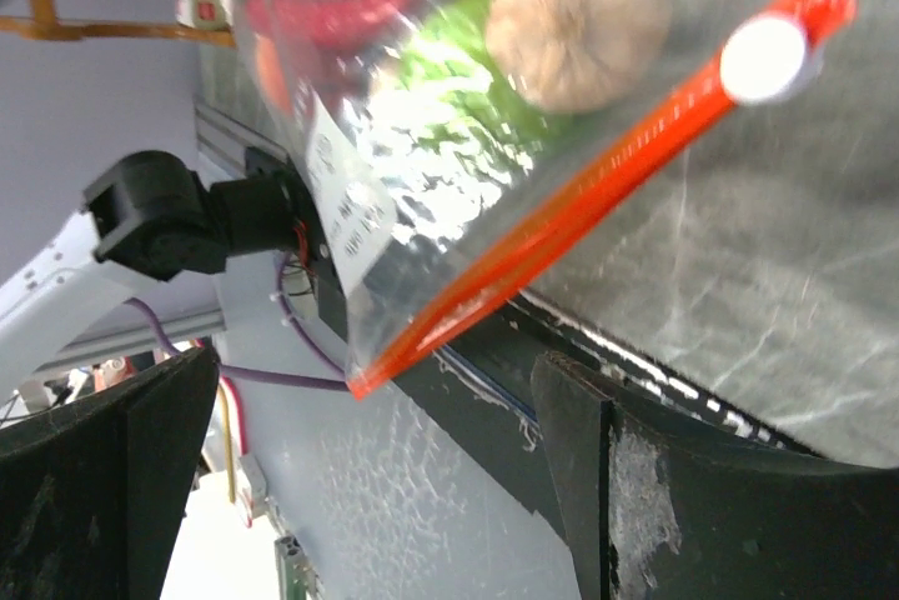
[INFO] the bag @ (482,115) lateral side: Right
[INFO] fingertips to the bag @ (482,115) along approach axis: 0.072 meters
